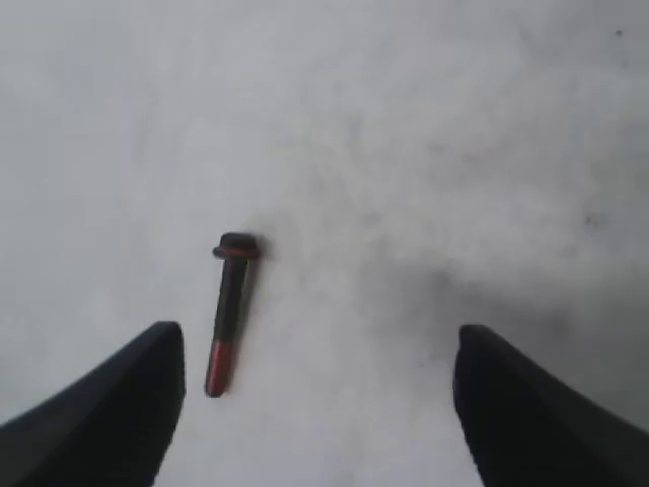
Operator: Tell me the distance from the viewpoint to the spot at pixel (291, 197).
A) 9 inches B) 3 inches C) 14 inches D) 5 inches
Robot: A) 9 inches
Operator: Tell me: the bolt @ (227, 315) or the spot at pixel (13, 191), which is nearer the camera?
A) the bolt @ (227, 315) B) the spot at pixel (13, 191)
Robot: A) the bolt @ (227, 315)
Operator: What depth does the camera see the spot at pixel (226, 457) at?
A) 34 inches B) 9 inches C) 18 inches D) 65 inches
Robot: B) 9 inches
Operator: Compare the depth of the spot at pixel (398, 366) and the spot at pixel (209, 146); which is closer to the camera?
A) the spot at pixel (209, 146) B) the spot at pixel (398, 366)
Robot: B) the spot at pixel (398, 366)
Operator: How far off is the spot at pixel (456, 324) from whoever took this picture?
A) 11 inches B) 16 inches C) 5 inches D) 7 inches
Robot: D) 7 inches
